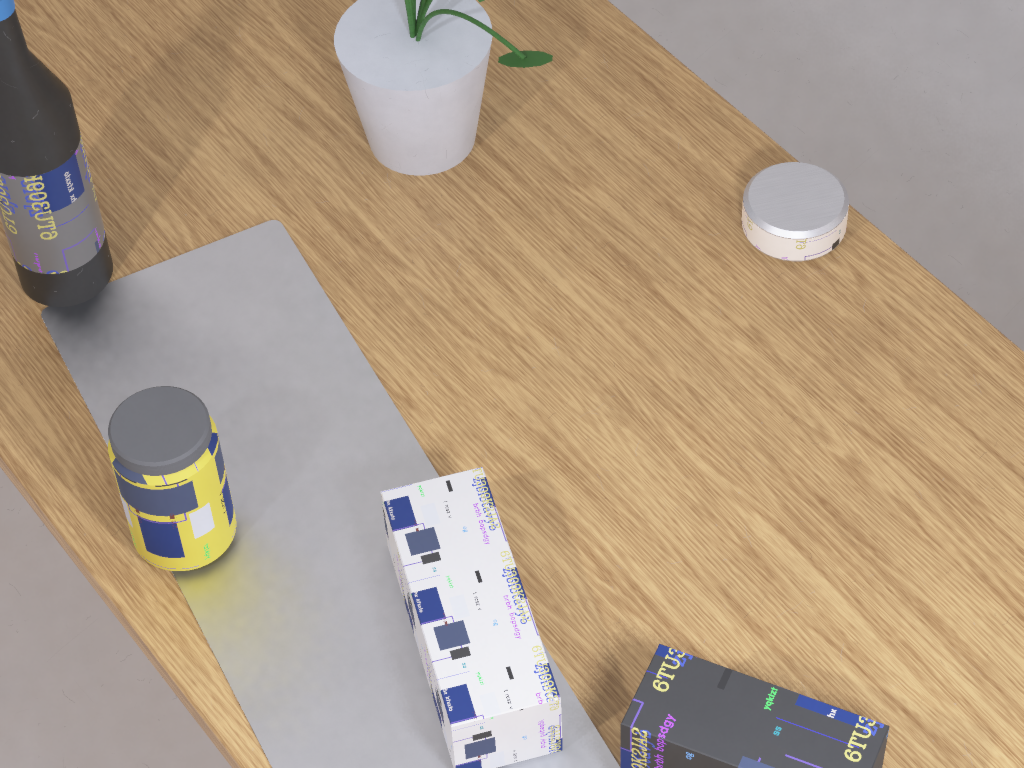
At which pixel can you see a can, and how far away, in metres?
(795, 211), 1.865 metres

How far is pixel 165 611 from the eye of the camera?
1687mm

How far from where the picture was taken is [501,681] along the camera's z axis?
155.6 cm

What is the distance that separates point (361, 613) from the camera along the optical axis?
167.7 centimetres

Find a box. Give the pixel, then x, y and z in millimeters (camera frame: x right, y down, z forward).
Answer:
(472, 622), at (-27, 162, 1587)

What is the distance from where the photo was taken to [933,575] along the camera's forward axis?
1683 millimetres

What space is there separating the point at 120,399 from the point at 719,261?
0.490m

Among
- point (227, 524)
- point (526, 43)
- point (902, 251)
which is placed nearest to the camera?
point (227, 524)

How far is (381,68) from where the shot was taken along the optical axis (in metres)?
1.869

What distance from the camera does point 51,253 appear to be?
1.823 meters

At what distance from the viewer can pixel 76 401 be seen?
1.813m

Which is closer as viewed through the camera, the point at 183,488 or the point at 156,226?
the point at 183,488

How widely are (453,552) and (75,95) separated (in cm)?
64.4

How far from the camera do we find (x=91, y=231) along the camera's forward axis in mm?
1833

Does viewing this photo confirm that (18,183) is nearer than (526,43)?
Yes

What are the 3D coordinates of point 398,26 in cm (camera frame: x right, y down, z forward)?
(-9.3, -29.1, 189.9)

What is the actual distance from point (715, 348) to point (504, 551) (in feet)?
0.976

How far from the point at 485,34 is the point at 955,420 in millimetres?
489

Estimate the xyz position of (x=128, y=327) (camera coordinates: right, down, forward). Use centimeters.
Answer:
(-30.6, -4.5, 185.6)
